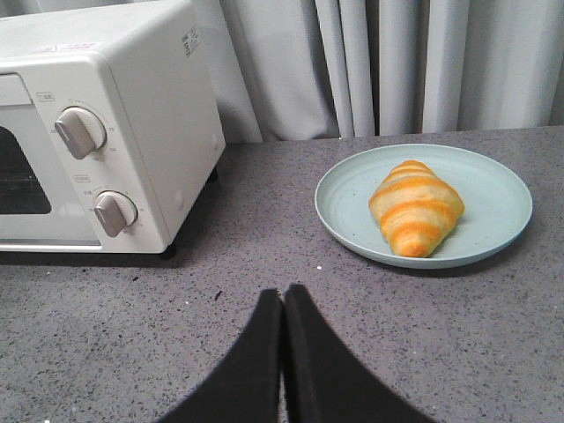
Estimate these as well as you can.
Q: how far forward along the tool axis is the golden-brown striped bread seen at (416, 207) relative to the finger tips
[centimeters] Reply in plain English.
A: The approach depth from the fingertips to the golden-brown striped bread seen at (416, 207) is about 25.3 cm.
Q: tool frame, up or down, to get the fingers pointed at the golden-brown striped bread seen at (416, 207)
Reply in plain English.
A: To aim directly at the golden-brown striped bread seen at (416, 207), the end effector must shift, in its own frame, down.
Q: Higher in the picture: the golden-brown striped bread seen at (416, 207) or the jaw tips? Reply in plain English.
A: In the picture, the golden-brown striped bread seen at (416, 207) appears higher than the jaw tips.
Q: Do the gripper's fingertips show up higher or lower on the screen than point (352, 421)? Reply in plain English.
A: The gripper's fingertips are higher in the photo.
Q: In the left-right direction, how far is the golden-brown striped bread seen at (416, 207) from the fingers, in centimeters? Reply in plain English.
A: The side-to-side move that centers the gripper on the golden-brown striped bread seen at (416, 207) is 11.8 cm right.
